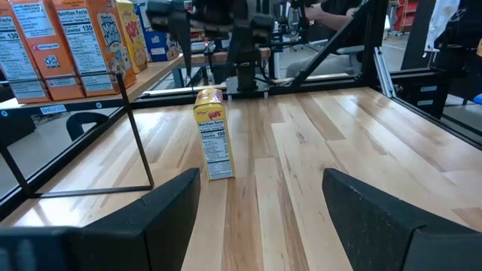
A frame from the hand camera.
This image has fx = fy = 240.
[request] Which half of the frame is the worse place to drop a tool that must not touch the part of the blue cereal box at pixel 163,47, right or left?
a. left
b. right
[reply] a.
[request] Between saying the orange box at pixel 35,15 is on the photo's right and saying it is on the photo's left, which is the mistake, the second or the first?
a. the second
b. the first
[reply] b.
